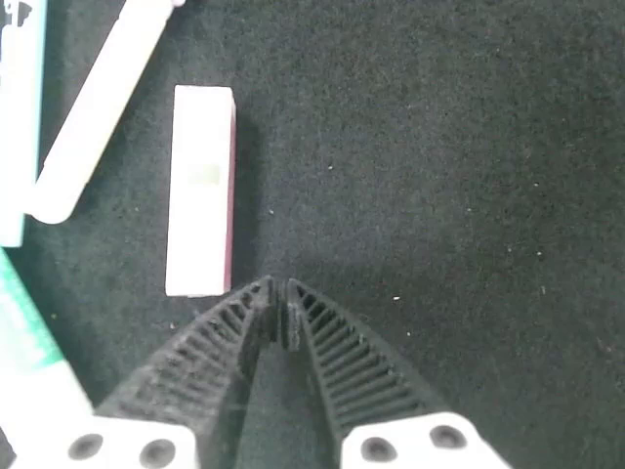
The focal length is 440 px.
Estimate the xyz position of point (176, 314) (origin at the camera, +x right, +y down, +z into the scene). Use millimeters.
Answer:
(-44, 29, 150)

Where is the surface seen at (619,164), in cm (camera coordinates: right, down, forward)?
(11.1, -2.3, 15.7)

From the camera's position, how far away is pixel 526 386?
0.509 feet

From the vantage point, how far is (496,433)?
15.4cm

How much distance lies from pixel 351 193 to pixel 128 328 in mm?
89

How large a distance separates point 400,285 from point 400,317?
1.1 centimetres

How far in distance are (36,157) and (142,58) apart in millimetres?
49

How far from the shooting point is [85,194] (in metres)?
0.15

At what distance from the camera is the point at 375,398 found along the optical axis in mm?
90

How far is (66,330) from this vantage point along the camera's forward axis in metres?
0.15

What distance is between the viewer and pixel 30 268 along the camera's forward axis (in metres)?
0.15

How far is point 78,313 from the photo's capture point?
14.9 centimetres

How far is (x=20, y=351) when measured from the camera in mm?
139

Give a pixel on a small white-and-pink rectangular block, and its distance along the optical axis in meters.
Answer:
[199, 190], 0.133 meters
